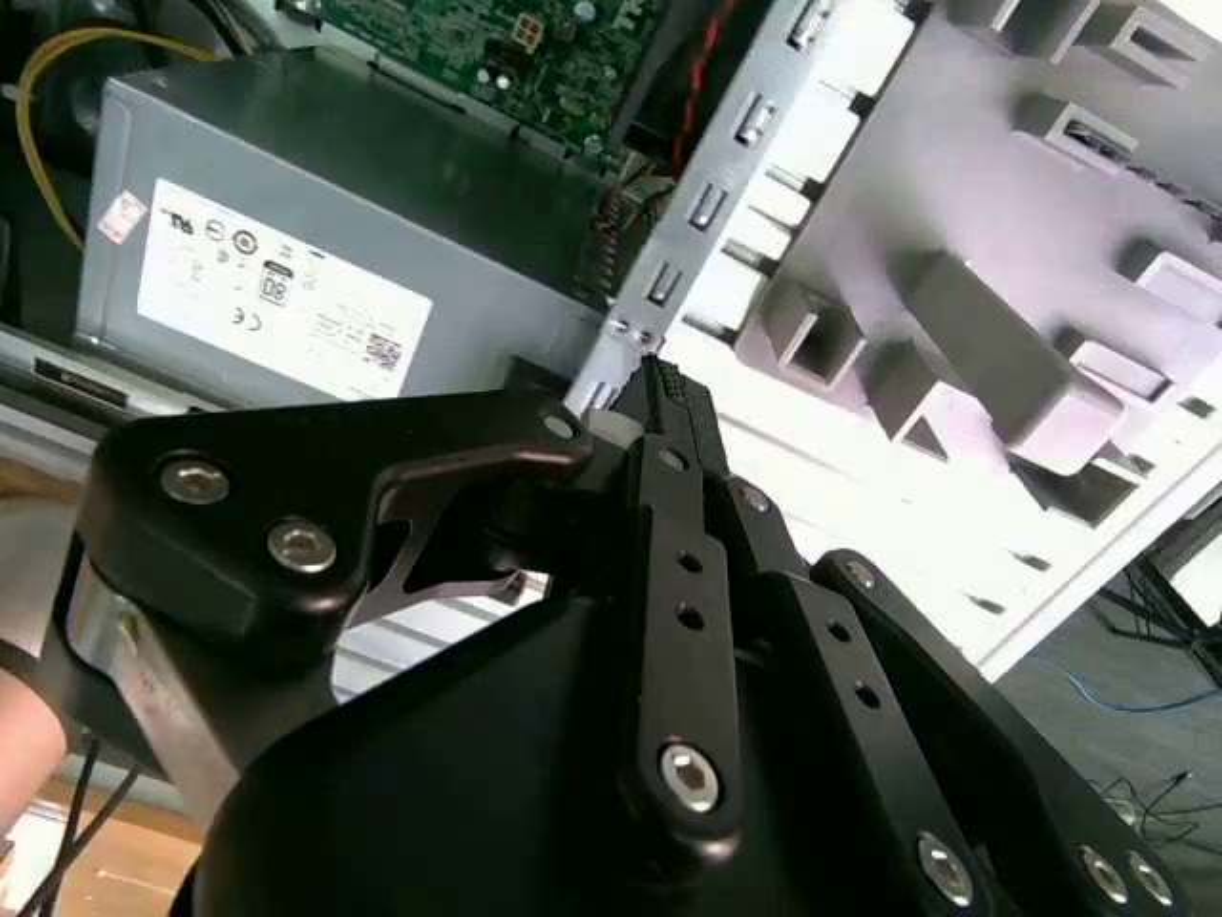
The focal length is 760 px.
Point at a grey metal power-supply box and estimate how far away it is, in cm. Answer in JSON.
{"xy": [312, 234], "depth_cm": 20.5}
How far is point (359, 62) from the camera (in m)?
0.316
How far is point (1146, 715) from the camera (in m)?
1.709
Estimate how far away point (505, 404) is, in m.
0.116
